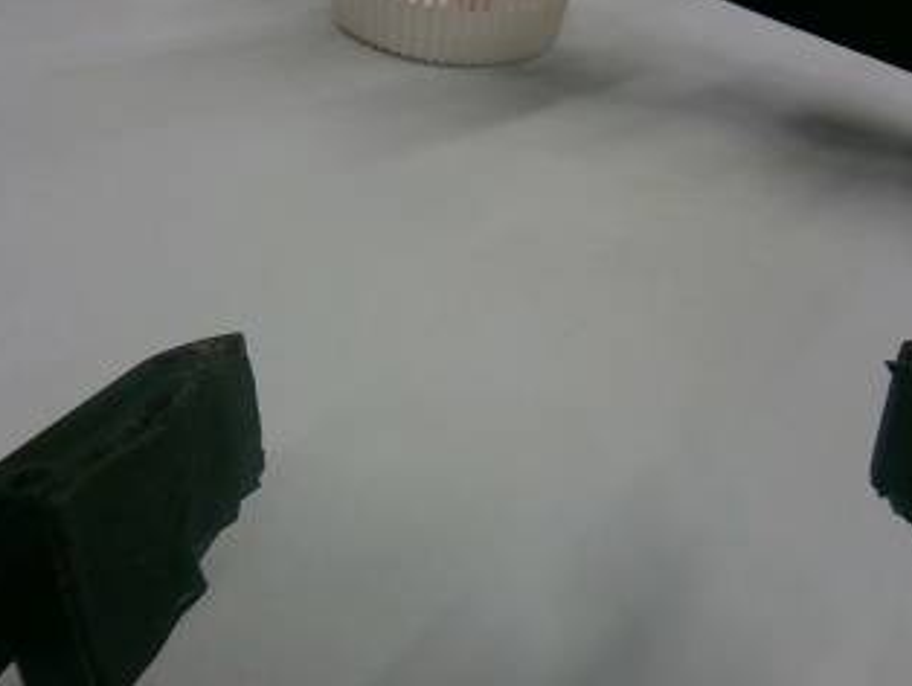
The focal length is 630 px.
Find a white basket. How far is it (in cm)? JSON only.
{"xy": [440, 24], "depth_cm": 33.4}
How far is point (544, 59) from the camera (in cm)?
39.1
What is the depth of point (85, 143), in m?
0.239
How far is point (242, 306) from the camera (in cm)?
19.3
